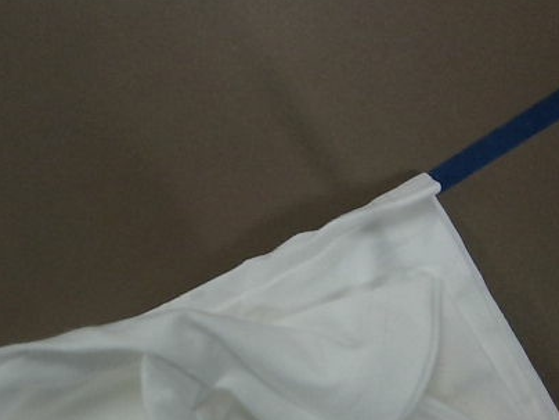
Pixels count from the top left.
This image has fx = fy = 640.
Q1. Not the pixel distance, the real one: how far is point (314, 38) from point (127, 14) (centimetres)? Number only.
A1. 8

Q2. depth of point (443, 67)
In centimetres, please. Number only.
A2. 26

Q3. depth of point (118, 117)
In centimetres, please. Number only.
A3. 26

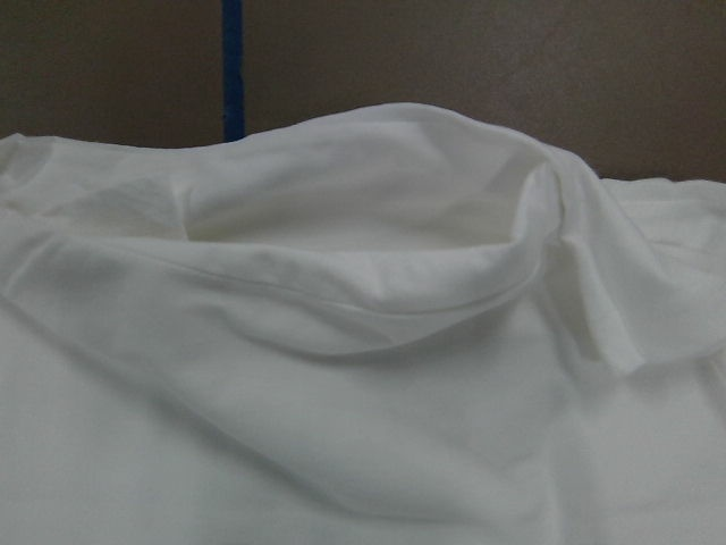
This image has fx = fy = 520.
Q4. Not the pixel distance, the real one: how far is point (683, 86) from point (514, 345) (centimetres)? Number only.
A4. 14

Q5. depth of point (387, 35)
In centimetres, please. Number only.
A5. 25

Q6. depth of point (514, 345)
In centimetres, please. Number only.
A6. 21

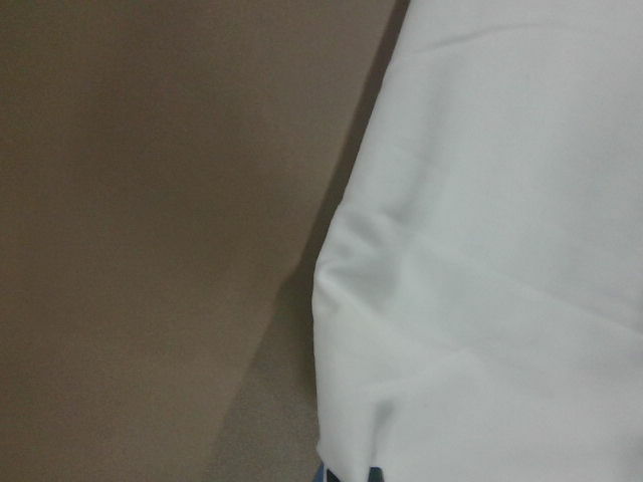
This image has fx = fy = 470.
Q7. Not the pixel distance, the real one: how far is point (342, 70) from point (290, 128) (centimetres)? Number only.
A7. 3

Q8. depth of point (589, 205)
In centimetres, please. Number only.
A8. 20

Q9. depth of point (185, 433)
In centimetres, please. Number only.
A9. 18

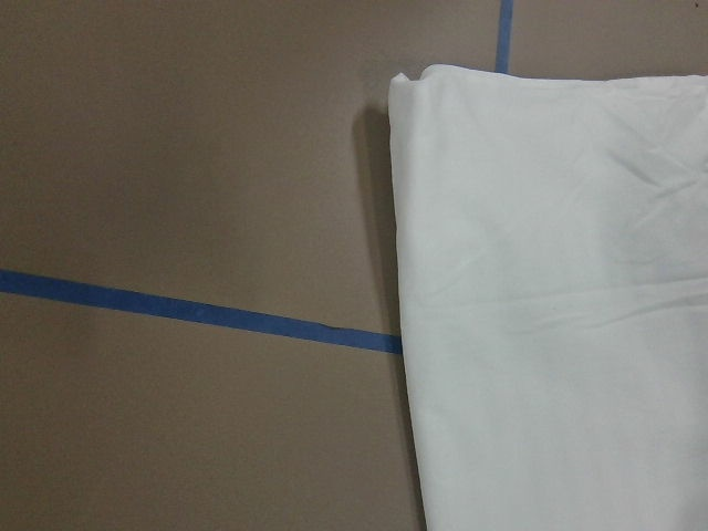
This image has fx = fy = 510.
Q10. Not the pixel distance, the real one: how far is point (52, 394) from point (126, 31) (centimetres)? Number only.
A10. 18

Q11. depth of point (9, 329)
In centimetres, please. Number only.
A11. 23

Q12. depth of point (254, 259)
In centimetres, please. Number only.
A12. 27

